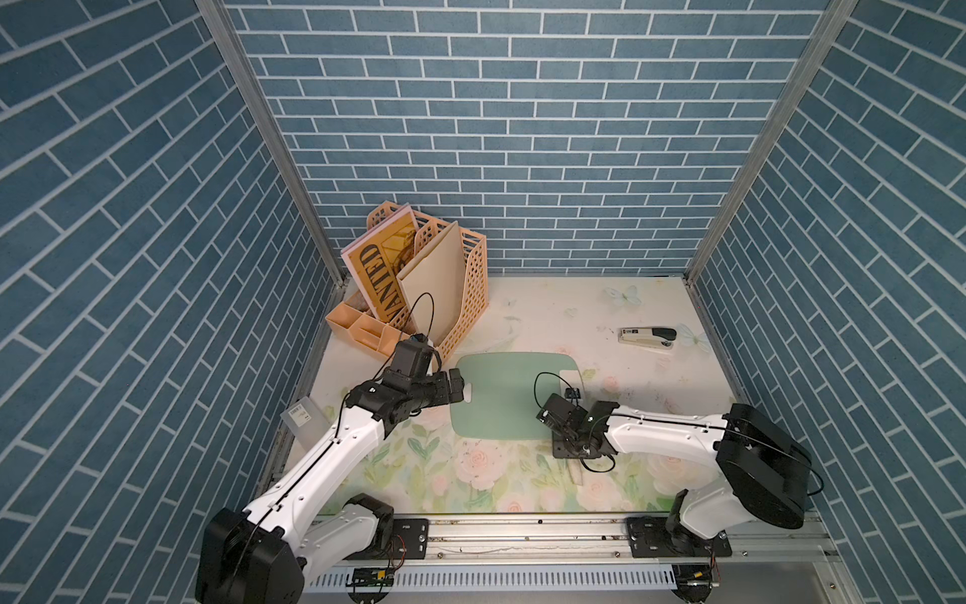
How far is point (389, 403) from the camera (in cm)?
55.7
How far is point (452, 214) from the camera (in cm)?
108.6
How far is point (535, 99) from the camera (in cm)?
84.9
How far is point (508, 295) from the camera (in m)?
1.193
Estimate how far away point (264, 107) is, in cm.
84.3
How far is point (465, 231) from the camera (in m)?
0.969
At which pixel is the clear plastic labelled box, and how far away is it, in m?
(298, 418), 0.893 m
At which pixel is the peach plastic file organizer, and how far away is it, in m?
(386, 209), 1.048 m
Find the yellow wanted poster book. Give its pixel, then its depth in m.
(375, 258), 0.924 m
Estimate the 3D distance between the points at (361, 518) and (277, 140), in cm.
86.0
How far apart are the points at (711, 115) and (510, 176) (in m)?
0.500
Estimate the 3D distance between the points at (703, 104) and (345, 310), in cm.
104.7
